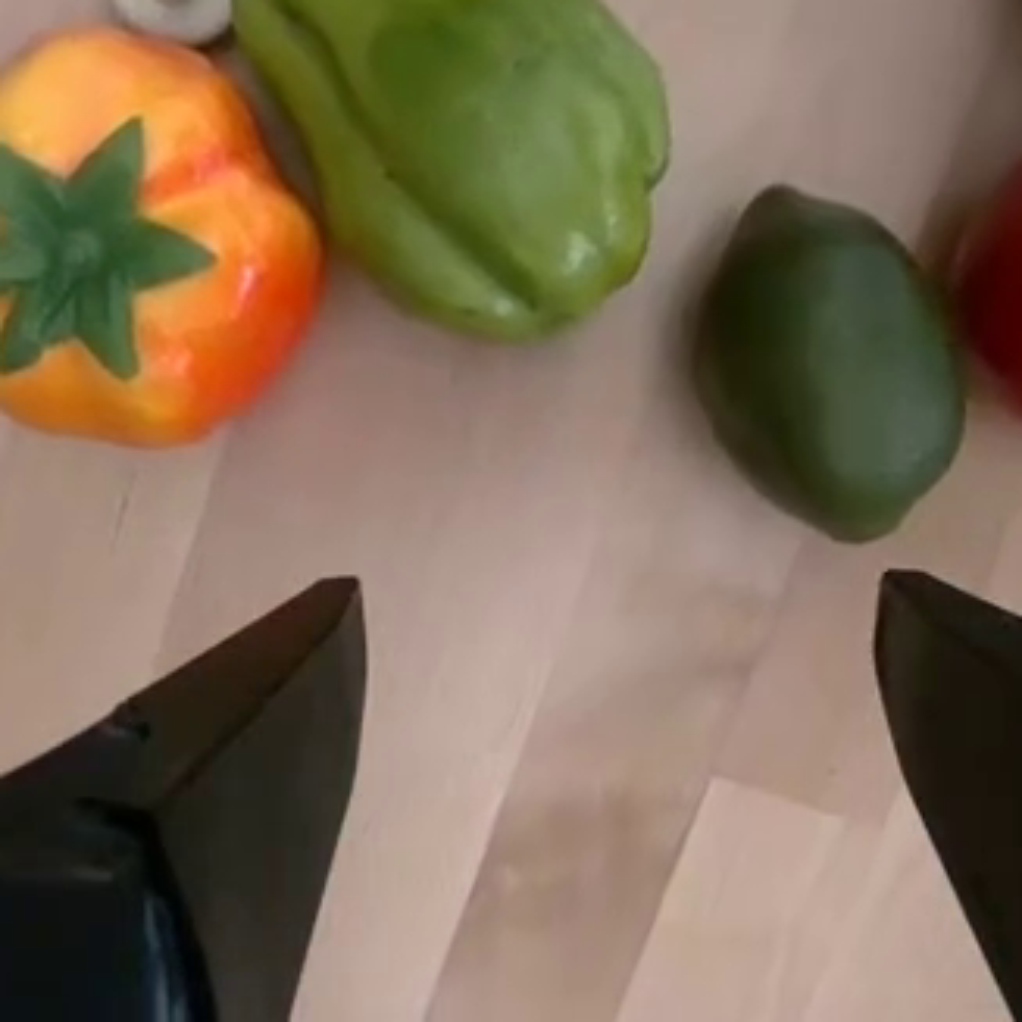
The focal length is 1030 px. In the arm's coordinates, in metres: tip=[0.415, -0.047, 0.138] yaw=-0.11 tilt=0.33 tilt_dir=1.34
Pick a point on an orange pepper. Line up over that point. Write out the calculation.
Orange pepper: pixel (114, 235)
Spot straight below the gripper: (532, 519)
Gap right in the image ≈ -0.078 m
Gap up in the image ≈ 0.057 m
Image right, in the arm's axes = (cos(yaw), sin(yaw)) = (cos(-0.11), sin(-0.11)) = (0.994, -0.110)
Image up, in the arm's axes = (-sin(yaw), cos(yaw)) = (0.110, 0.994)
Move = gap right × image right + gap up × image up = -0.078 × (0.994, -0.110) + 0.057 × (0.110, 0.994) = (-0.071, 0.065) m
Goal = tip + move = (0.415, -0.047) + (-0.071, 0.065) = (0.344, 0.018) m
Distance to move = √((-0.071)² + 0.065²) = 0.096 m
Lined up before the move (within 0.02 m)? 0.096 ≥ 0.02, so no
